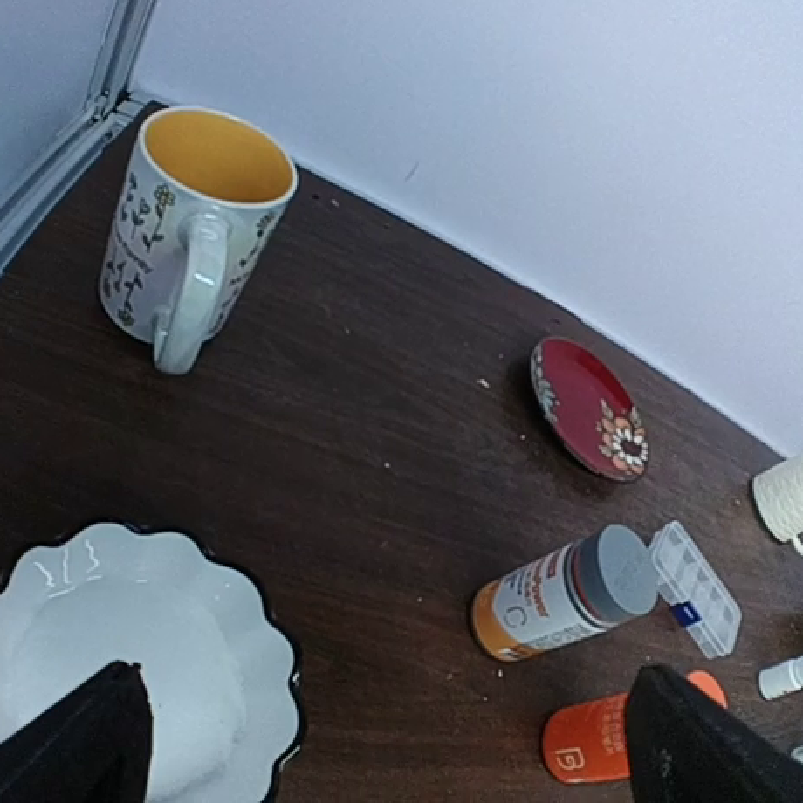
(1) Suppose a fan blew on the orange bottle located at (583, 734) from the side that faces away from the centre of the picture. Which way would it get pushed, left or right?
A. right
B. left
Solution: B. left
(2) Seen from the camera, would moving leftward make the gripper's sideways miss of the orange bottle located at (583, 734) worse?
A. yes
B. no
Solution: A. yes
